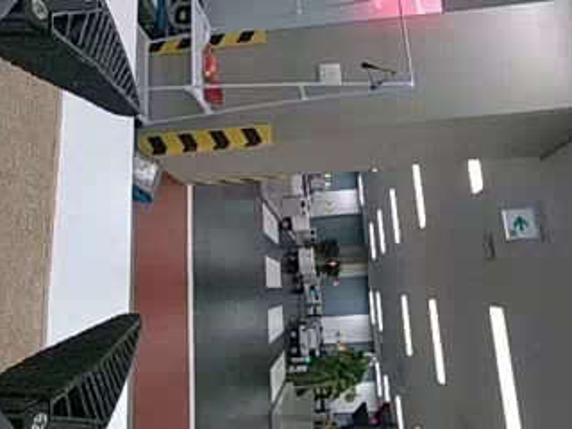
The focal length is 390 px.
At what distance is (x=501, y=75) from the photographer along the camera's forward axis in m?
2.104

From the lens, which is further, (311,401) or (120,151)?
(311,401)

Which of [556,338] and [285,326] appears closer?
[556,338]

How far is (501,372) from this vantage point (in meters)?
3.664

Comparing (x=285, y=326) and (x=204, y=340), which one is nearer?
(x=204, y=340)

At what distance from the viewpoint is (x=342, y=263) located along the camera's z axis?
43.853 ft

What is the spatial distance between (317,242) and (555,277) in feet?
36.234

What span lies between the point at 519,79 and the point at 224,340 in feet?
11.019

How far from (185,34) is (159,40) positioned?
0.156 meters

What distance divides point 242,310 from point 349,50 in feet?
11.364

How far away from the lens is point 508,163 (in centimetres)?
331.4

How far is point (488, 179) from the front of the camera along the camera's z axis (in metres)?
3.763

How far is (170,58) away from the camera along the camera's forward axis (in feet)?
7.780

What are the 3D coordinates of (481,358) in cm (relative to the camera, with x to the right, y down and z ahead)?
(220.3, 162.0, 429.0)

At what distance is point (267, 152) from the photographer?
241.9cm

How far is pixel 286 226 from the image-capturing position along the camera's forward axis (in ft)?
31.140

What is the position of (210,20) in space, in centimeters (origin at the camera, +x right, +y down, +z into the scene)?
(-45.2, -115.7, 230.8)
